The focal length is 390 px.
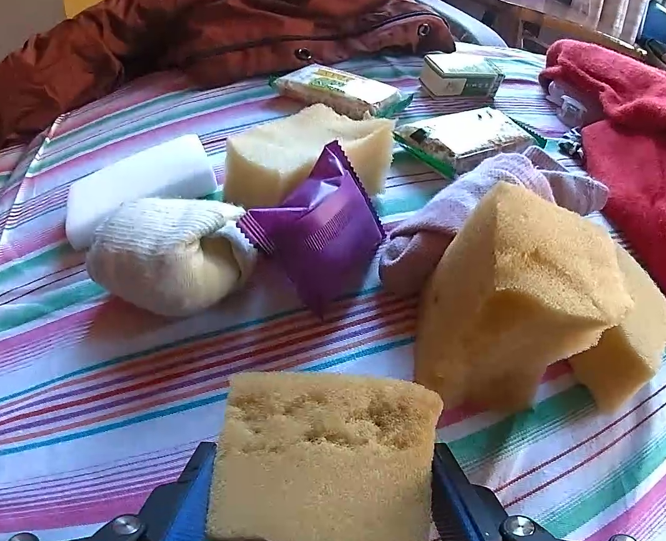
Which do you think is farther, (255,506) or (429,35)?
(429,35)

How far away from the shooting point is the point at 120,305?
0.172 meters

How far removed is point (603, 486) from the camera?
0.371 feet

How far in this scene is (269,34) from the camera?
324 mm

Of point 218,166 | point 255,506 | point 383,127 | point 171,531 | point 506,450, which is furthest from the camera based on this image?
point 218,166

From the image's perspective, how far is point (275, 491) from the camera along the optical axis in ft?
0.298

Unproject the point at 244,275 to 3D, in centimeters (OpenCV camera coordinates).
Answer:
(-3.7, 0.1, 16.2)

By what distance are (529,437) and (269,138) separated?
0.613 ft

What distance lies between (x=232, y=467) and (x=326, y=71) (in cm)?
30.3

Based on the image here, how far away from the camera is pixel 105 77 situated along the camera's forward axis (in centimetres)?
33.5

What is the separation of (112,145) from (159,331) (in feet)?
0.672

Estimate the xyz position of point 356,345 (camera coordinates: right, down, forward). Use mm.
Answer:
(10, 31, 158)

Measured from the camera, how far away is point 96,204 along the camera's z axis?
0.198 m

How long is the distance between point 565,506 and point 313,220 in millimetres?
152

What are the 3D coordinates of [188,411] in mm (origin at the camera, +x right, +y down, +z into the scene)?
(-58, 55, 139)

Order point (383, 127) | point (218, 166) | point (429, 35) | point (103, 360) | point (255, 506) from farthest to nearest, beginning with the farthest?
point (429, 35)
point (218, 166)
point (383, 127)
point (103, 360)
point (255, 506)

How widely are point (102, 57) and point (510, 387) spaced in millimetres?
460

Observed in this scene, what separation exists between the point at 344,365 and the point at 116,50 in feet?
1.356

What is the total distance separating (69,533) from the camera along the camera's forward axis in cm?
10.1

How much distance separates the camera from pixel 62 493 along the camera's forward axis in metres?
0.111

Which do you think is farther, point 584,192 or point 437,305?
point 584,192

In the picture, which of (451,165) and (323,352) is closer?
(323,352)

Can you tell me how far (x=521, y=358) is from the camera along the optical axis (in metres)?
0.111
